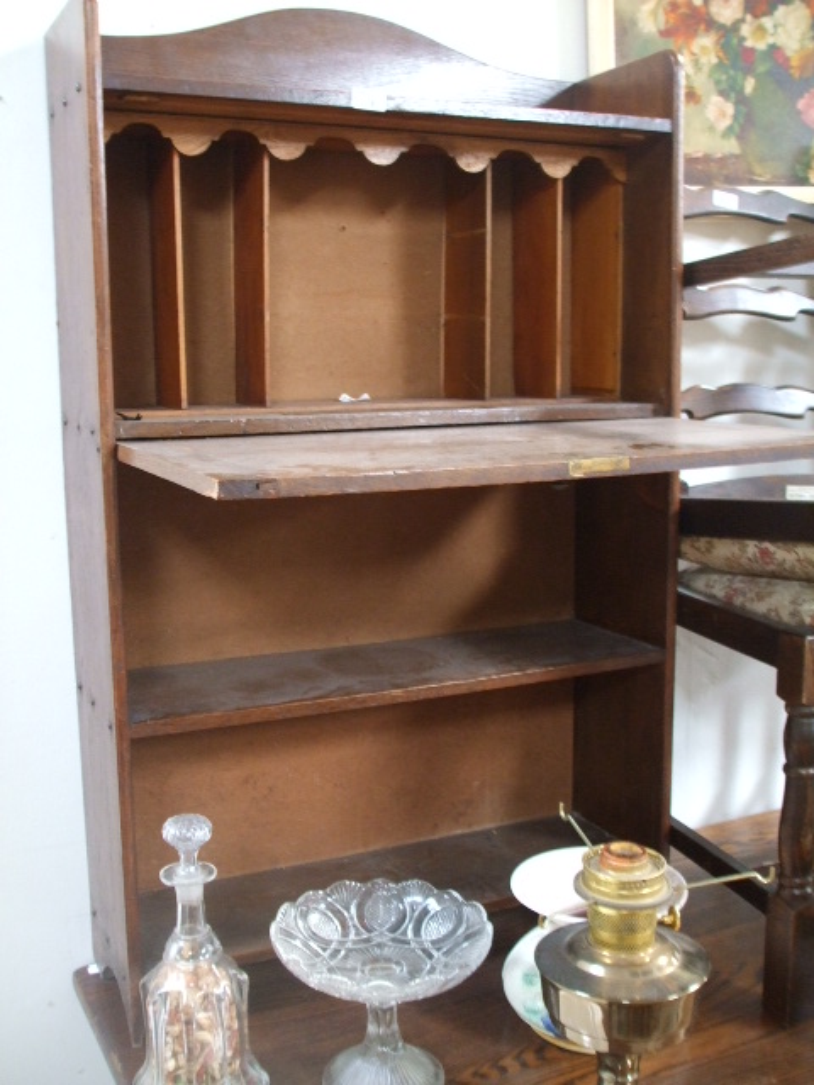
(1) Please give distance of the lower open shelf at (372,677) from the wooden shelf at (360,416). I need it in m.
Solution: approx 0.291 metres
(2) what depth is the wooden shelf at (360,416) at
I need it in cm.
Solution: That's 197.6 centimetres.
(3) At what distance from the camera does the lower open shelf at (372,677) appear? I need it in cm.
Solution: 204.8 centimetres, roughly.
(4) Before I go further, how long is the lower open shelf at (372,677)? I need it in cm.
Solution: I'd say 58.7 centimetres.
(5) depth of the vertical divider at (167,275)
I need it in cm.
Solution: The vertical divider at (167,275) sits about 199.1 centimetres away.
